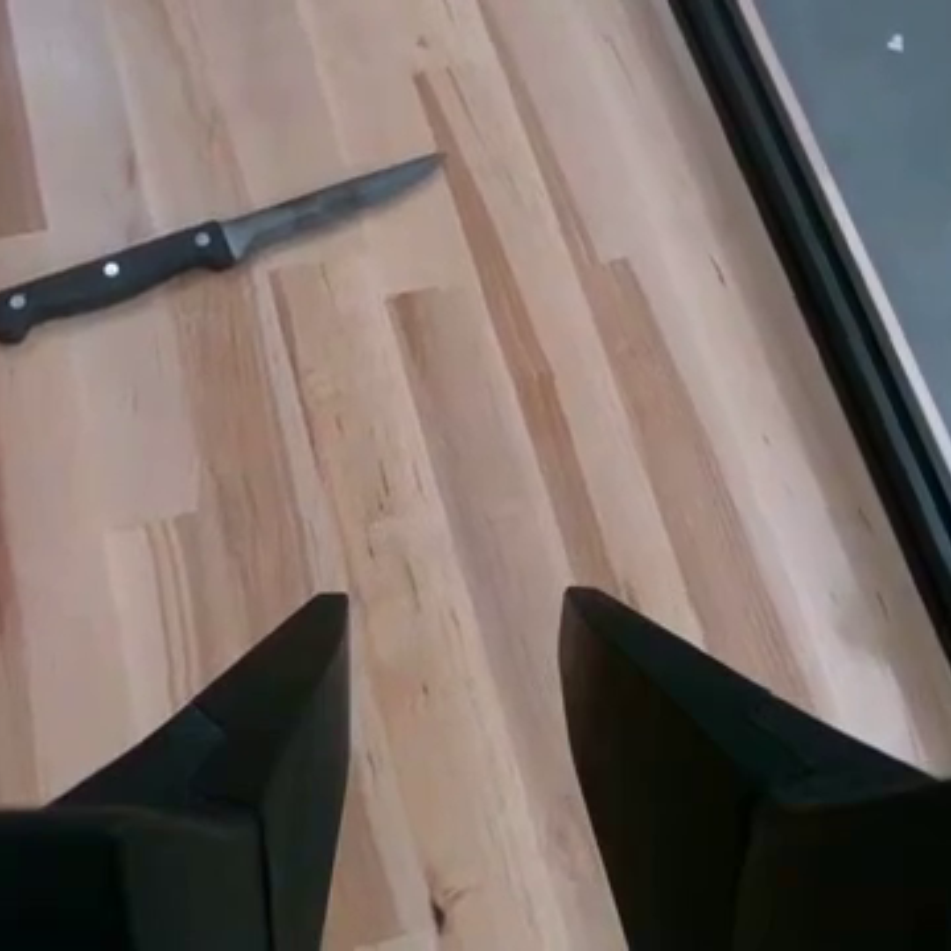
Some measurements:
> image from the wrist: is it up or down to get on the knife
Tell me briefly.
Up from the camera's view.
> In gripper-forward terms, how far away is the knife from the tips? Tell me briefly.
Around 27.7 cm forward.
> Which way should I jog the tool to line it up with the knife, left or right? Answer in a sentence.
It's left for the knife.
